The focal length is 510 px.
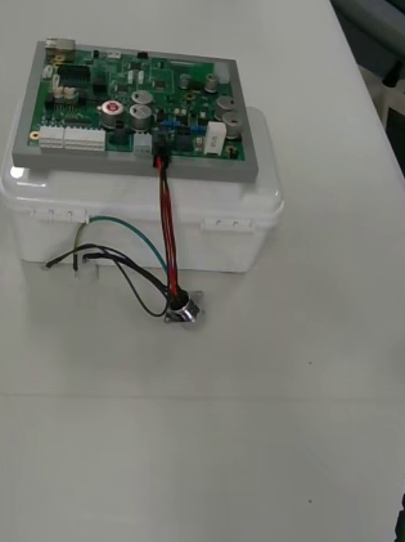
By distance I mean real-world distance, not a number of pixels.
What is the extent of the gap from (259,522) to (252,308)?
19.9 cm

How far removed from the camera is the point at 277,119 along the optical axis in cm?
71.1

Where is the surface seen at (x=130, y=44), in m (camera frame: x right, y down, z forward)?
(-0.109, -0.343, 0.761)

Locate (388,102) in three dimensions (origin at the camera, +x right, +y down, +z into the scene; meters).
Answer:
(0.683, -0.619, 1.871)

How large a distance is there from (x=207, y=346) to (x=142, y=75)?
262 millimetres

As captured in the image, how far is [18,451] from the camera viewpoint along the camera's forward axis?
1.284 ft

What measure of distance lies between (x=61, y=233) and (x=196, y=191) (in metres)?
0.129

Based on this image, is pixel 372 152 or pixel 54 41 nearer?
pixel 54 41

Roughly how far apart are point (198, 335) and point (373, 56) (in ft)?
6.331

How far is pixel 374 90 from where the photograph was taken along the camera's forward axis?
6.152 feet

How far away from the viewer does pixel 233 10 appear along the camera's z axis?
88.4cm

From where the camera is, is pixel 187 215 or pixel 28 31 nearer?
pixel 187 215

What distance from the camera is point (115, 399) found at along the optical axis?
0.429m

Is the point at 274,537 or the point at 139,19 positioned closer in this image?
the point at 274,537

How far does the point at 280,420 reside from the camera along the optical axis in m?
0.444

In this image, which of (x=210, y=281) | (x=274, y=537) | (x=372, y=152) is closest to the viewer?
(x=274, y=537)

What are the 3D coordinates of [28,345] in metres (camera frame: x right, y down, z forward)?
(-0.155, 0.067, 0.445)

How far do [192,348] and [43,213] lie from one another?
181mm

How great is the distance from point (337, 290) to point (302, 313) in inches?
2.16

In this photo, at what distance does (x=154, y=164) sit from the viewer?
0.395 metres

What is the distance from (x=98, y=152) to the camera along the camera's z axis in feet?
1.289

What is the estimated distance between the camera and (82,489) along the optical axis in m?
0.383

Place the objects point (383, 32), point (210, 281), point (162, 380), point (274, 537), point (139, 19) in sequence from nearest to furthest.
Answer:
point (274, 537) < point (162, 380) < point (210, 281) < point (139, 19) < point (383, 32)
